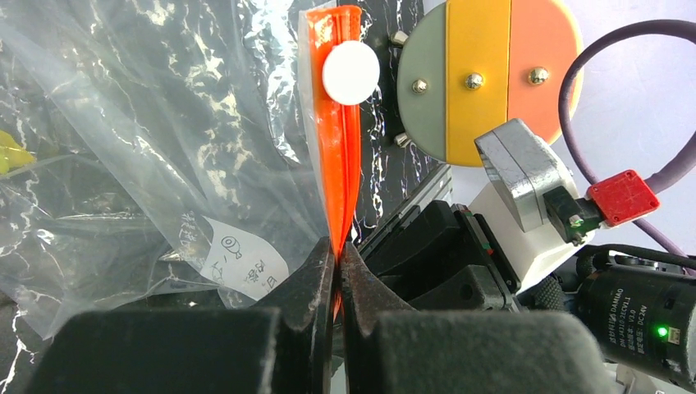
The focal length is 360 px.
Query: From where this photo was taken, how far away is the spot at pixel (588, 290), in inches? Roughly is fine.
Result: About 8 inches from the camera.
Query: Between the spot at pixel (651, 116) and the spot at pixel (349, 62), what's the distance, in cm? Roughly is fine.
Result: Roughly 69 centimeters in a straight line.
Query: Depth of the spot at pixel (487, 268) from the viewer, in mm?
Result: 178 millimeters from the camera.
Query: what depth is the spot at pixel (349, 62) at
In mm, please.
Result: About 106 millimeters from the camera.
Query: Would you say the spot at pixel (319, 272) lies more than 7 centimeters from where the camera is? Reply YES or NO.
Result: YES
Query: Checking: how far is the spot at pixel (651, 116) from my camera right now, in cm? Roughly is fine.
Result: The camera is 57 centimeters from the spot at pixel (651, 116).
